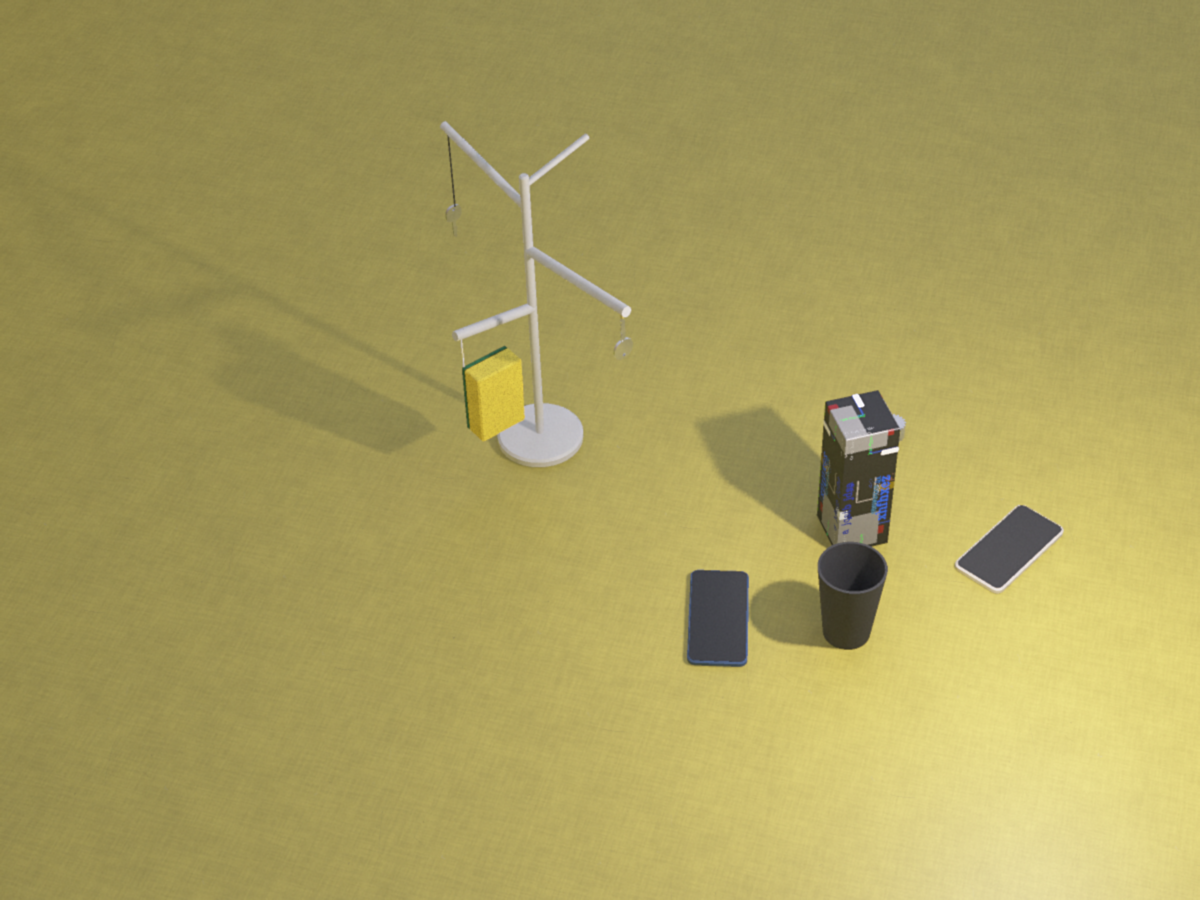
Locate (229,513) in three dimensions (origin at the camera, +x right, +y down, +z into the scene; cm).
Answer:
(-46.7, 8.0, 249.6)

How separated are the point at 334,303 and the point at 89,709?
2.457 feet

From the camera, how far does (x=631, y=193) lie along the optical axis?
2.952m

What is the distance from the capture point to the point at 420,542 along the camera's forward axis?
245.2 cm

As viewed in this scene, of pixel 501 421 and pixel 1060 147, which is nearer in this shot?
pixel 501 421

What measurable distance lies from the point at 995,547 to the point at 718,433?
0.394 meters

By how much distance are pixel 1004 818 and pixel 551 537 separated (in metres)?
0.656

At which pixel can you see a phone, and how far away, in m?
(718, 618), 2.340 m

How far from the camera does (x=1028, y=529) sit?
7.973ft

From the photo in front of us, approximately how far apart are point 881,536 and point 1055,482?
25.3cm

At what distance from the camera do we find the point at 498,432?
2457 mm

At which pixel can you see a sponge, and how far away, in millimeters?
(493, 393), 2409 millimeters

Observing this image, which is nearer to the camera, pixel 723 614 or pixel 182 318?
pixel 723 614

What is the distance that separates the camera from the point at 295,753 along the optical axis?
2224mm

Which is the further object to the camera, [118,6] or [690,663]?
[118,6]

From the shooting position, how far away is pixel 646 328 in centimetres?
273.1

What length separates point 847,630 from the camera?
2.280 meters

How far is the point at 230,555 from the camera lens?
2.444 metres

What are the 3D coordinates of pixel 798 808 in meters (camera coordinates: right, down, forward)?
(0.216, 0.390, 2.153)
